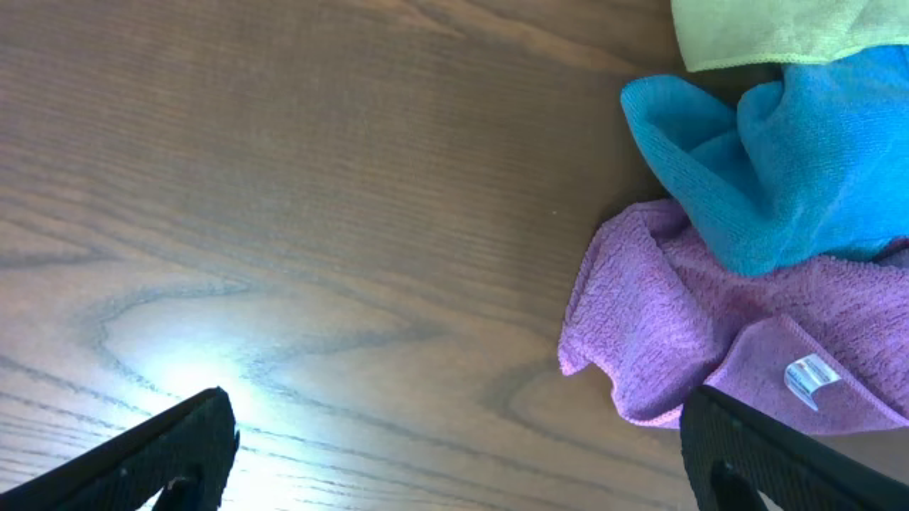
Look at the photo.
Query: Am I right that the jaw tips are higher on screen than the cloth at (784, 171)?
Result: No.
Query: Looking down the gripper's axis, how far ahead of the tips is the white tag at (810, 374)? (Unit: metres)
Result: Close to 0.152 metres.
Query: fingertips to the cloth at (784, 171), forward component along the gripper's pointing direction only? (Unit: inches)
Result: About 6.3 inches along the axis.
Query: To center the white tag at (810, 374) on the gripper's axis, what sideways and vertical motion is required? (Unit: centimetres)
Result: It's 21.8 centimetres right and 11.1 centimetres down in the gripper's frame.
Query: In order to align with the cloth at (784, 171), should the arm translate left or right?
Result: The cloth at (784, 171)? right.
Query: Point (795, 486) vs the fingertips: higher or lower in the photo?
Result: In the photo, point (795, 486) appears lower than the fingertips.
